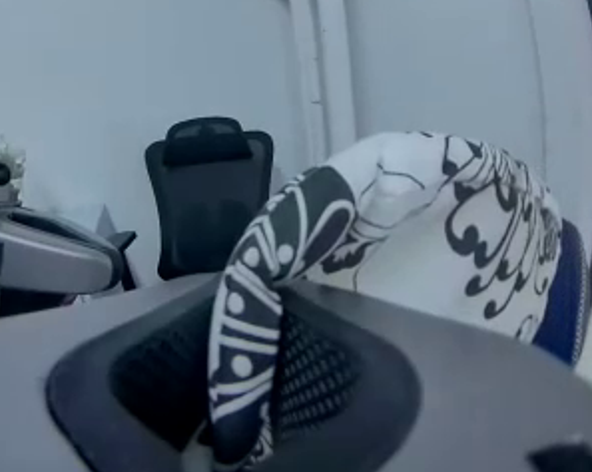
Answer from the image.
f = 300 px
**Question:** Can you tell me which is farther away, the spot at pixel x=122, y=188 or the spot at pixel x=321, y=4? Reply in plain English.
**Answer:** The spot at pixel x=122, y=188.

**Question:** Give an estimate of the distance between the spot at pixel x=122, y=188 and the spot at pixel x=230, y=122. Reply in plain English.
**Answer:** 21.7 inches

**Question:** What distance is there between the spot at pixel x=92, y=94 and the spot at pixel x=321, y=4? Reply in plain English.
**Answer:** They're about 38.5 inches apart.

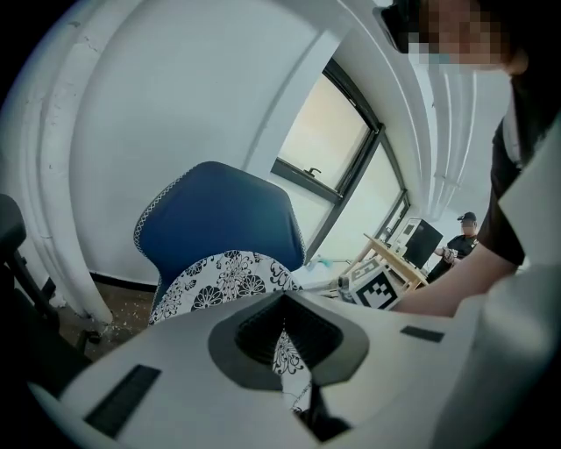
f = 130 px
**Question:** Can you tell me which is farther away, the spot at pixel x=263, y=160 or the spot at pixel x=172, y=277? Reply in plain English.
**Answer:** The spot at pixel x=263, y=160.

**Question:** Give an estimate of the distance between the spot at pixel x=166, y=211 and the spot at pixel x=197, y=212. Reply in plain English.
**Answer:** 2.8 inches

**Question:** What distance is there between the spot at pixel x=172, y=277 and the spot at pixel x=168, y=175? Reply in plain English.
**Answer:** They're about 13.6 inches apart.

